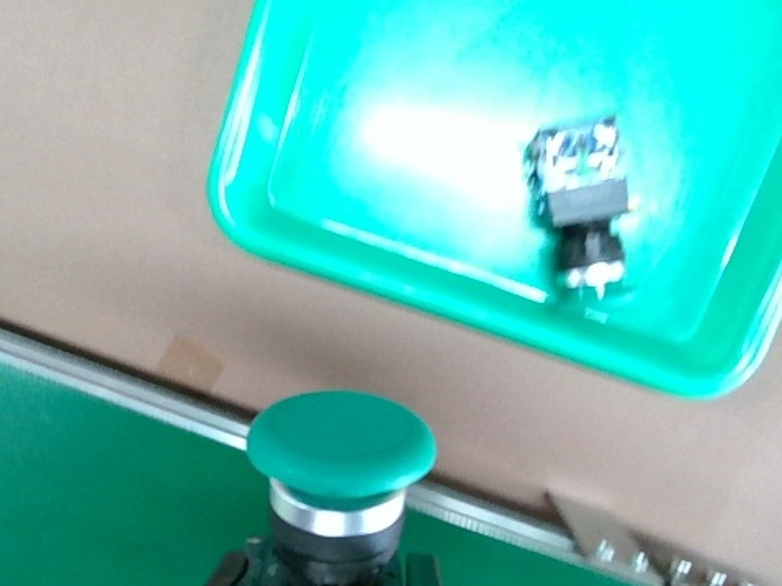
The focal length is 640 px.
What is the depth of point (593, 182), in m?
0.257
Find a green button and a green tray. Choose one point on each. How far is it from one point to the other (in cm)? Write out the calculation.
Green button: pixel (342, 449), depth: about 13.8 cm
Green tray: pixel (396, 87), depth: about 28.3 cm
Offset across the image: about 14.3 cm
Depth offset = 28.3 - 13.8 = 14.5 cm
Total distance = sqrt(offset across the image^2 + depth offset^2) = sqrt(14.3^2 + 14.5^2) = 20.4 cm
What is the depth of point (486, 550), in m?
0.246
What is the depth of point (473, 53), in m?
0.278
